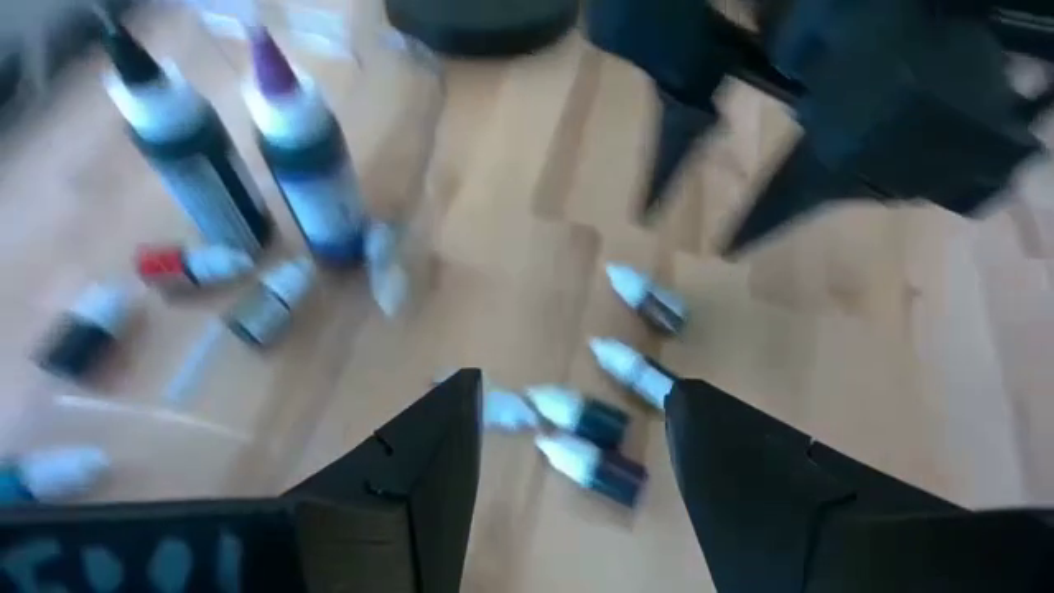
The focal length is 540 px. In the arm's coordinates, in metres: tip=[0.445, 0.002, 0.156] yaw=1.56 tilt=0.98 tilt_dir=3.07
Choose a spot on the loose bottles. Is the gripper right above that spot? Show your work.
Loose bottles: at (601, 470)
Where the gripper would land: (527, 541)
Gap right in the picture: about 0.030 m
Gap up in the picture: about 0.025 m
Picture right, in the arm's axes = (cos(yaw), sin(yaw)) = (cos(1.56), sin(1.56)) = (0.011, 1.000)
Picture up, in the arm's axes = (-sin(yaw), cos(yaw)) = (-1.000, 0.011)
Move = gap right * picture right + gap up * picture up = 0.030 * (0.011, 1.000) + 0.025 * (-1.000, 0.011) = (-0.025, 0.030) m
New position = tip + move = (0.445, 0.002) + (-0.025, 0.030) = (0.420, 0.032) m
Distance to move = sqrt((-0.025)^2 + 0.030^2) = 0.039 m
Lined up (within 0.02 m)? 0.039 >= 0.02, so no
